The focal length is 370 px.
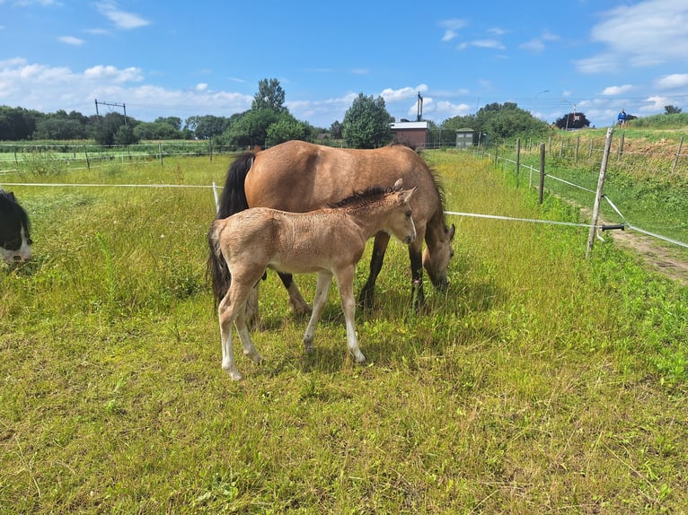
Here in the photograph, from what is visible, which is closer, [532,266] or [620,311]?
[620,311]

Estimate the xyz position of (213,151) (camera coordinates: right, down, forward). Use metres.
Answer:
(-12.22, -9.96, 34.91)

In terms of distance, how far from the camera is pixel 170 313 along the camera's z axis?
15.3 feet

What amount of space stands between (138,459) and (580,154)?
24497mm

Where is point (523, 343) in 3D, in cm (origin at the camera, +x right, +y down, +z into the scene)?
(178, 85, 370)

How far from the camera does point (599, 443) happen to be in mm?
2584

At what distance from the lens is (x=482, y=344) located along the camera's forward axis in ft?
12.6

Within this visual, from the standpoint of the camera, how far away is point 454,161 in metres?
24.0

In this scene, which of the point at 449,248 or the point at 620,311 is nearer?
the point at 620,311

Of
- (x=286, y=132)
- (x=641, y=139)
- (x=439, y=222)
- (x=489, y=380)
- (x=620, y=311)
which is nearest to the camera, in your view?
(x=489, y=380)

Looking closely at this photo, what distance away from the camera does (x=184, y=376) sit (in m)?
3.47

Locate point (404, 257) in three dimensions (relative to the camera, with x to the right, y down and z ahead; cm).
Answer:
(100, 1, 617)

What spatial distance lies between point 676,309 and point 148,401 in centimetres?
539

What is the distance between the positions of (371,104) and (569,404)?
50.3 metres

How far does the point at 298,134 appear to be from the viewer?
4291cm

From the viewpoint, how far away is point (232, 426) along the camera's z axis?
2.81 metres

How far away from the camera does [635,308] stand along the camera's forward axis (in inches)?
163

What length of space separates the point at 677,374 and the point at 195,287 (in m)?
5.31

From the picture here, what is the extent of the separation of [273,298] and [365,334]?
4.78 ft

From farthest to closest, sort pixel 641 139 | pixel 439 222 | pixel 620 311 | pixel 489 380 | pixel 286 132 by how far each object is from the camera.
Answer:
pixel 286 132
pixel 641 139
pixel 439 222
pixel 620 311
pixel 489 380

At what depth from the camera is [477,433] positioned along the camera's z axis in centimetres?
269

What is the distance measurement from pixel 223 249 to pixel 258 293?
1.35 metres
